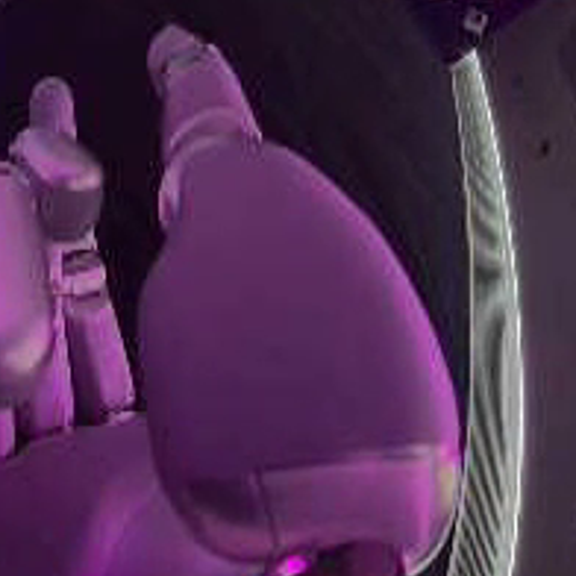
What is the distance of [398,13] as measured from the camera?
6.727 feet

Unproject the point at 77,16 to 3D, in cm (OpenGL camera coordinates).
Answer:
(-38.4, 42.1, -60.0)

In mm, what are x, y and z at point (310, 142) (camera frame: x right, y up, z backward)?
(68, 306, -1049)

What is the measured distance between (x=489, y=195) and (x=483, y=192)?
0.040 metres

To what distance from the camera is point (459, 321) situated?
1.568 meters

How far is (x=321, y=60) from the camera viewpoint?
1.225m

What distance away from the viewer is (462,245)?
5.870 ft

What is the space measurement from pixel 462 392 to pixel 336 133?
0.899 m

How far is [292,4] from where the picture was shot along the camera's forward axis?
3.910ft

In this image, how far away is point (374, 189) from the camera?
4.112ft

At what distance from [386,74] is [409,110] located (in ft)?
0.565

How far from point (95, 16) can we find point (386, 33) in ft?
5.080

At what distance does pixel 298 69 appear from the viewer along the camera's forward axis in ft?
3.616

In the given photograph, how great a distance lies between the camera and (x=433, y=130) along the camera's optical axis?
73.39 inches

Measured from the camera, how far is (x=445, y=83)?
233.5 cm

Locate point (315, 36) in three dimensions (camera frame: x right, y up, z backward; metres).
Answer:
(0.128, 0.657, -1.237)

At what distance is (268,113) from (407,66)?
48.38 inches
